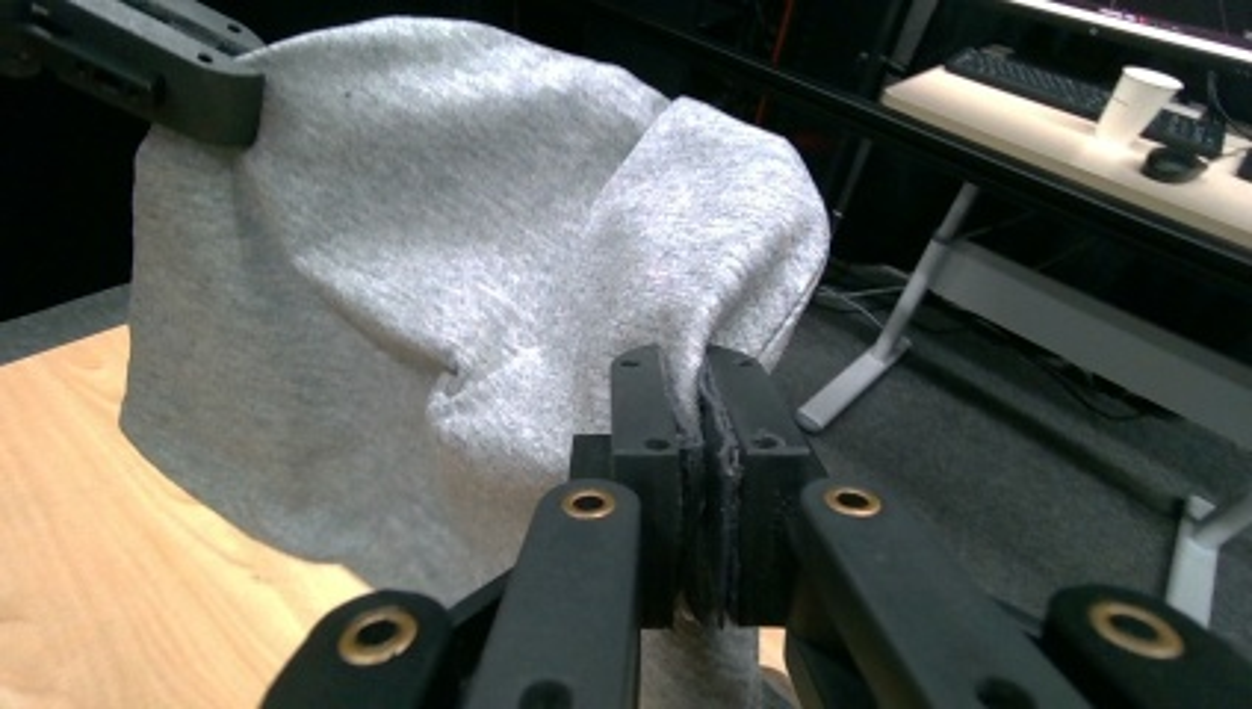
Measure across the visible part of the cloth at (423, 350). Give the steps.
True span ≈ 16.1 cm
Opposite edges: (339, 558), (545, 49)
Apparent span = √((545 − 339)² + (558 − 49)²) = 549 px
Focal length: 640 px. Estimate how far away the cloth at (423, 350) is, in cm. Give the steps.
Depth = focal length × true span ÷ apparent span = 640 × 16.1 ÷ 549 = 18.8 cm
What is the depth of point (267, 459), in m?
0.193
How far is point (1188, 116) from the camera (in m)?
1.063
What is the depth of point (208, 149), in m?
0.179
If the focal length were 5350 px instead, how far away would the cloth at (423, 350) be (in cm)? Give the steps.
Depth = focal length × true span ÷ apparent span = 5350 × 16.1 ÷ 549 = 156.9 cm
